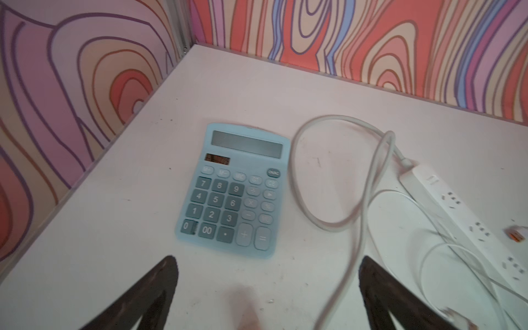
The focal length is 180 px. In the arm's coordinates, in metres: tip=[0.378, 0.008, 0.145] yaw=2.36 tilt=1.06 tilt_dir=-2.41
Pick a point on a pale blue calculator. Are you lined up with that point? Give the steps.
Pale blue calculator: pixel (234, 188)
Spot straight below the gripper: (252, 281)
Gap right in the picture: about -0.027 m
Gap up in the picture: about 0.091 m
Picture right, in the arm's axes = (cos(yaw), sin(yaw)) = (cos(2.36), sin(2.36)) = (-0.710, 0.704)
Picture up, in the arm's axes = (-sin(yaw), cos(yaw)) = (-0.704, -0.710)
Move = gap right * picture right + gap up * picture up = -0.027 * (-0.710, 0.704) + 0.091 * (-0.704, -0.710) = (-0.045, -0.084) m
Target = tip + move = (0.378, 0.008) + (-0.045, -0.084) = (0.333, -0.076) m
Distance to move = sqrt((-0.045)^2 + (-0.084)^2) = 0.095 m
Lined up (within 0.02 m)? 0.095 >= 0.02, so no
